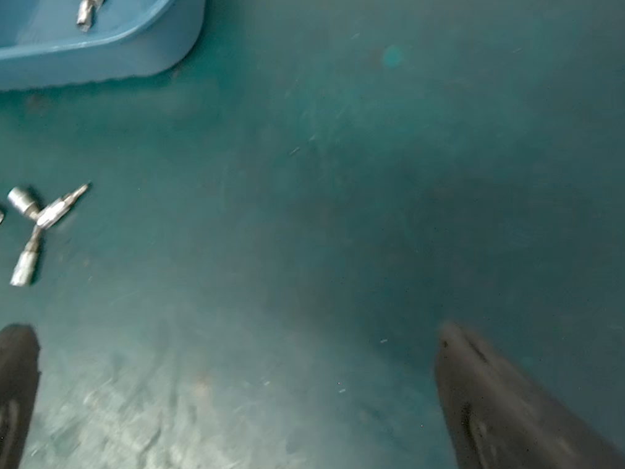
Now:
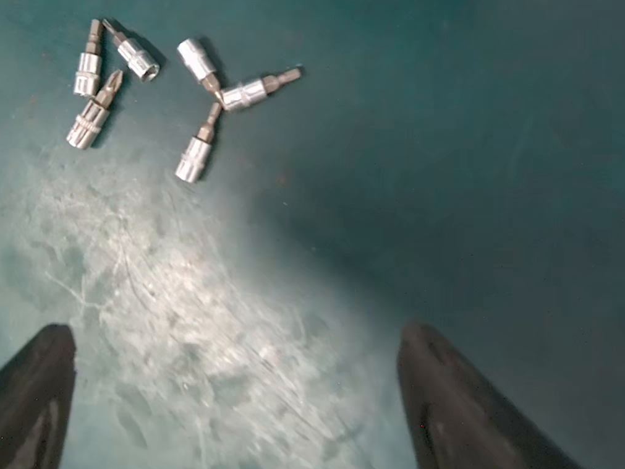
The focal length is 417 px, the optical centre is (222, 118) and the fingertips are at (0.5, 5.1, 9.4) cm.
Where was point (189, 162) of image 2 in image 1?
[21, 270]
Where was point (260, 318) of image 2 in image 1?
[81, 372]
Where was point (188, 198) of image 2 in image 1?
[27, 300]
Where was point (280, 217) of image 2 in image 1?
[88, 289]
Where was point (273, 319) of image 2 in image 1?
[90, 369]
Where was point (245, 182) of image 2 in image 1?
[63, 273]
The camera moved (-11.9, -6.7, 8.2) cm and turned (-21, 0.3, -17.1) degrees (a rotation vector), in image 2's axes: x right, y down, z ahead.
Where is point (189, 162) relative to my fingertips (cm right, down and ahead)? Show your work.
Match in image 1: (21, 270)
Lens distortion: small
Corrected for the turn = (21, 270) rotated by (21, -0.3, 17.1) degrees = (13, 51)
Parallax in x = 13 - 189 = -176 px
Pixels from centre = 13 - 222 = -209 px
Depth = (focal length · move right - pixels from centre · move ahead) / parallax = (417 · (-11.9) - (-209) · 8.2) / (-176) = (-4962.3 - (-1713.8)) / (-176) = -3248.5 / (-176) = 18.5 cm
Right of the camera ≈ -1.5 cm
Down from the camera ≈ 1.8 cm
From the fingertips = (right, down, depth) - fingertips = (-1.5, 1.8, 18.5) - (0.5, 5.1, 9.4) = (-2.0, -3.3, 9.1) cm
Between the fingers? no
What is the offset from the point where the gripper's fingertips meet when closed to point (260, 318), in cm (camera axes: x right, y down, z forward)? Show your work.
Match in image 1: (81, 372)
Lens distortion: small
Corrected for the turn = (81, 372) rotated by (21, -0.3, 17.1) degrees = (56, 152)
Parallax in x = 56 - 260 = -204 px
Pixels from centre = 56 - 222 = -166 px
Depth = (focal length · move right - pixels from centre · move ahead) / parallax = (417 · (-11.9) - (-166) · 8.2) / (-204) = (-4962.3 - (-1361.2)) / (-204) = -3601.1 / (-204) = 17.7 cm
Right of the camera ≈ 1.6 cm
Down from the camera ≈ 7.9 cm
From the fingertips = (right, down, depth) - fingertips = (1.6, 7.9, 17.7) - (0.5, 5.1, 9.4) = (1.1, 2.8, 8.3) cm
Between the fingers? no
